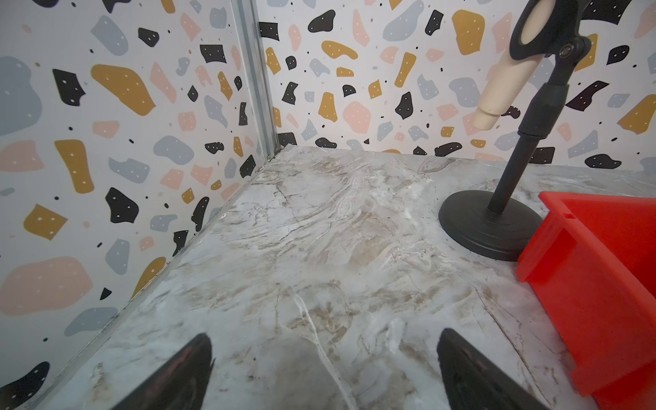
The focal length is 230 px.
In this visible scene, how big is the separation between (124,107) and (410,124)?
1.459 ft

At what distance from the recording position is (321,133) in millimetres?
511

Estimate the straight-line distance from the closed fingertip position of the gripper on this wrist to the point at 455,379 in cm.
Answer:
4.9

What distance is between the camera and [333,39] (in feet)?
1.322

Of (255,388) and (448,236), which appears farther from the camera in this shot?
(448,236)

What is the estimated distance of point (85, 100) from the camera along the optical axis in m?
0.231

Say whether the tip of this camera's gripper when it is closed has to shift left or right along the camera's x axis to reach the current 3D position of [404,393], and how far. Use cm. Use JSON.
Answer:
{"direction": "right", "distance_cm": 6.0}

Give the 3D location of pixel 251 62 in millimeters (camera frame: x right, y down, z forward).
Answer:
(-136, -270, 432)

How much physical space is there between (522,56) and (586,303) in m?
0.198

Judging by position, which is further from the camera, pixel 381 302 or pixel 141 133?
pixel 141 133

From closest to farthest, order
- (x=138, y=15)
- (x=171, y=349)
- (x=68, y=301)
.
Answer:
(x=171, y=349)
(x=68, y=301)
(x=138, y=15)

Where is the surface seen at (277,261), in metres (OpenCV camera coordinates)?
(-0.054, 0.050, 0.268)

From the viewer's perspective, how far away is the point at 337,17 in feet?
1.258

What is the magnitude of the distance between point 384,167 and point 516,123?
240mm

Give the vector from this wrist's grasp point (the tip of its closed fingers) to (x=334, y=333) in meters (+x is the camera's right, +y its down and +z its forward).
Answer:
(0.010, 0.046, 0.109)

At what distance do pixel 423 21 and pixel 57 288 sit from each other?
0.562 metres

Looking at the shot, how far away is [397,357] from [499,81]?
0.266 meters

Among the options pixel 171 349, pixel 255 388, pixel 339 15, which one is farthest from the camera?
pixel 339 15

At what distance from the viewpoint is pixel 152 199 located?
30.7 centimetres

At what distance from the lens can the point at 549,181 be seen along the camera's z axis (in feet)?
1.199

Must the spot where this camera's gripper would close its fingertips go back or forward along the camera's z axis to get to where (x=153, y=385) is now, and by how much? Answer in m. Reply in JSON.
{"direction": "back", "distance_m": 0.026}

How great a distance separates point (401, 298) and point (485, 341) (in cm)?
7.1

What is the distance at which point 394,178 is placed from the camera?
1.285 ft

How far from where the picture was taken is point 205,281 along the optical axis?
0.828 feet

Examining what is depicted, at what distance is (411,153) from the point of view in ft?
1.583

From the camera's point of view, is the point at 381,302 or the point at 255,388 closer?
the point at 255,388

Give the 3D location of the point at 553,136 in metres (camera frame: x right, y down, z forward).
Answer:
(0.403, -0.130, 0.402)
